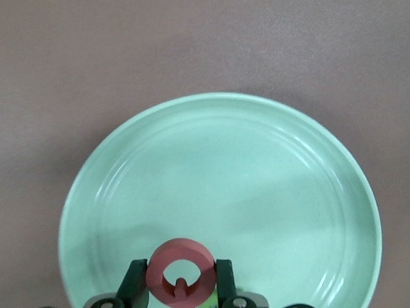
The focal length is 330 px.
The green plate at (285, 174) is how far from point (110, 98)?
Answer: It comes to 12.3 cm.
Give me the depth of point (110, 98).
Answer: That's 21.1 cm.
Need depth of point (228, 35) from the camera.
Answer: 20.4 cm.
Along the viewing direction, how far away is the green plate at (285, 174)?
Answer: Depth: 21.1 cm.
Distance, point (228, 35) to point (362, 226)?
Answer: Best guess: 14.5 cm.
Quick check: how far is point (292, 272) from point (213, 126)?
Answer: Close to 11.3 cm.
